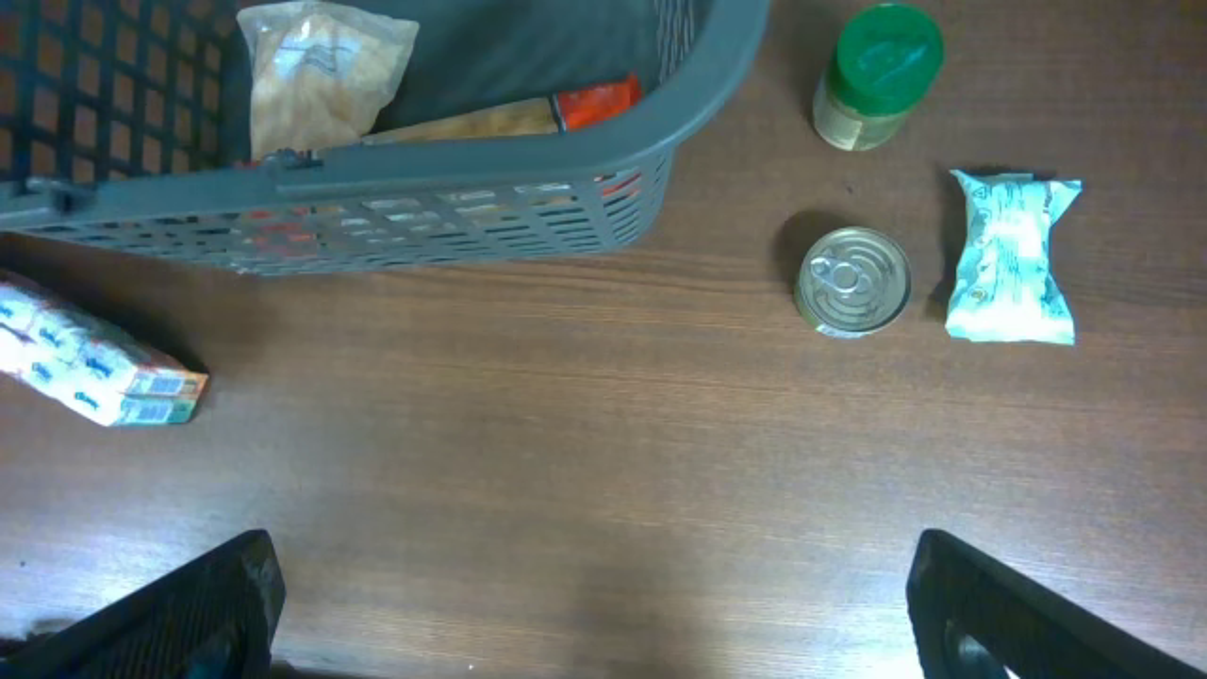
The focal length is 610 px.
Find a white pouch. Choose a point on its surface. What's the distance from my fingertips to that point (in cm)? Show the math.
Where the fingertips would meet: at (596, 562), depth ~ 9.5 cm
White pouch: at (329, 49), depth ~ 48.4 cm
Ahead = object depth - fingertip depth = 48.4 - 9.5 = 38.9 cm
Right of the fingertips ~ -21.4 cm
Down from the fingertips ~ -26.4 cm
Distance = sqrt(ahead**2 + right**2 + down**2) = sqrt(38.9**2 + (-21.4)**2 + (-26.4)**2) = 51.7 cm
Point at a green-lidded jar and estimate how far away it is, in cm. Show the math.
Position in the image: (887, 63)
Edge pixels: (834, 56), (918, 99)
Apparent size = sqrt((918 - 834)**2 + (99 - 56)**2) = 94 px
True size ~ 6.0 cm
Depth = focal length * true size / apparent size = 610 * 6.0 / 94 = 38.9 cm
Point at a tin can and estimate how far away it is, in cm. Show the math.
Position in the image: (853, 283)
Edge pixels: (837, 336), (872, 230)
Apparent size = sqrt((872 - 837)**2 + (336 - 230)**2) = 112 px
True size ~ 7.7 cm
Depth = focal length * true size / apparent size = 610 * 7.7 / 112 = 41.9 cm
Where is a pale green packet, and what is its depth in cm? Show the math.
Position in the image: (1008, 308)
Edge pixels: (1010, 340), (1016, 174)
Apparent size = sqrt((1016 - 1010)**2 + (340 - 174)**2) = 166 px
True size ~ 11.6 cm
Depth = focal length * true size / apparent size = 610 * 11.6 / 166 = 42.6 cm
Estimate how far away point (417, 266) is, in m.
0.504
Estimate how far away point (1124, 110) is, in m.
0.448
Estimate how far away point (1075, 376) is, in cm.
43.1
